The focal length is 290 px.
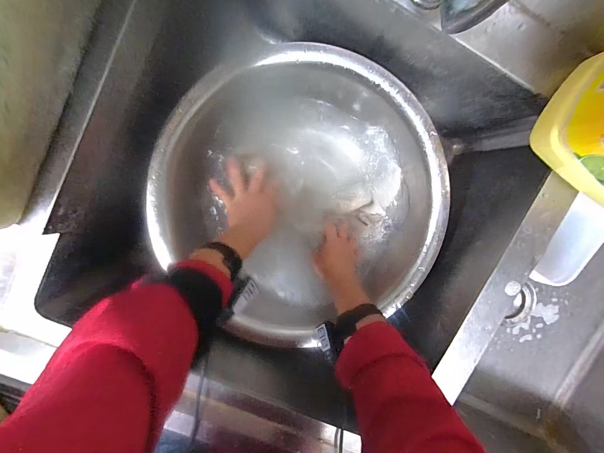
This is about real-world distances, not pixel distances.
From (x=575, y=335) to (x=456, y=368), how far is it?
57.1 cm

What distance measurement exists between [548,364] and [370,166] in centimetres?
69.7

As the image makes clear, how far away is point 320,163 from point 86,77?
368mm

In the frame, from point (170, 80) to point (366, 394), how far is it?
46.3 centimetres

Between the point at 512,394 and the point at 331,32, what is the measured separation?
0.91 m

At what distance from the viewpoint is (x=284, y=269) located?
21.78 inches

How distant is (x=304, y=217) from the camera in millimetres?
564

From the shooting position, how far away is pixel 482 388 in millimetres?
711

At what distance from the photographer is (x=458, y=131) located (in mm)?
553

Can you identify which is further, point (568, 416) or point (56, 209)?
point (568, 416)

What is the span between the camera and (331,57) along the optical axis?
1.382ft

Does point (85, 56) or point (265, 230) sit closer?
point (85, 56)

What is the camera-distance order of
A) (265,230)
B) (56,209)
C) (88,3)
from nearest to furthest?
1. (88,3)
2. (56,209)
3. (265,230)

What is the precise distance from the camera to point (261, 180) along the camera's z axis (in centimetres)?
54.2

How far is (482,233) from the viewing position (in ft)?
1.46

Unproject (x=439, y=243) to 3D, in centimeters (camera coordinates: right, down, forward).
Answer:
(23.2, 2.8, 48.4)

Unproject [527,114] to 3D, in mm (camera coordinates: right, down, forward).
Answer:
(328, -162, 414)

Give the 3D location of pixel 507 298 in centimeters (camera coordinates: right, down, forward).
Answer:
(28.6, 10.0, 39.8)

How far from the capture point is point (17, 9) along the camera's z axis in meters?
0.21

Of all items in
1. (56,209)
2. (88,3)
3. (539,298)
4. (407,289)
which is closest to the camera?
(88,3)

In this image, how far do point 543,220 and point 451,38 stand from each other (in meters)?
0.27

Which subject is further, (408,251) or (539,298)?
(539,298)

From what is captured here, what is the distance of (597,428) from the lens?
2.158ft
